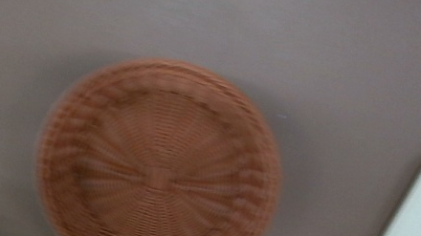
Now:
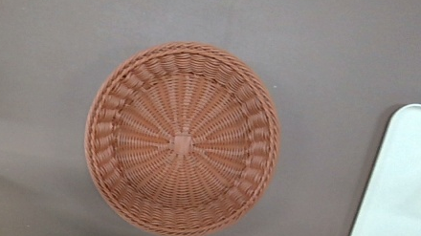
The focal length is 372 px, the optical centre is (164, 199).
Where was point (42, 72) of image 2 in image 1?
out of view
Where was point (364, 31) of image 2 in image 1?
[410, 54]
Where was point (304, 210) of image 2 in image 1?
out of view
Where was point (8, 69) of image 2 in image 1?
out of view
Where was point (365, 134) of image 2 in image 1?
[387, 183]
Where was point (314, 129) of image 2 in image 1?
[324, 172]
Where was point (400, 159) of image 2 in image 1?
out of view
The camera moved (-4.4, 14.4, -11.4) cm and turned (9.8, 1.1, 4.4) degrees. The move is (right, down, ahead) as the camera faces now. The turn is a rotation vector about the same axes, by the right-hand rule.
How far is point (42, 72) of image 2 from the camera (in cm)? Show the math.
Match in image 1: out of view, so can't triangulate
Estimated depth ≈ 59.4 cm
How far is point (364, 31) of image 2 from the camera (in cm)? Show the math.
Match in image 1: (410, 54)
Lens distortion: small
Corrected for the turn = (410, 54) rotated by (-9.8, -1.1, -4.4) degrees = (379, 108)
Parallax in y = 108 - 31 = 77 px
Pixels from centre = 108 - 199 = -91 px
Depth = (focal length × move down - pixels from centre × move ahead) / parallax = (372 × 14.4 - (-91) × (-11.4)) / 77 = (5356.8 - 1037.4) / 77 = 4319.4 / 77 = 56.1 cm
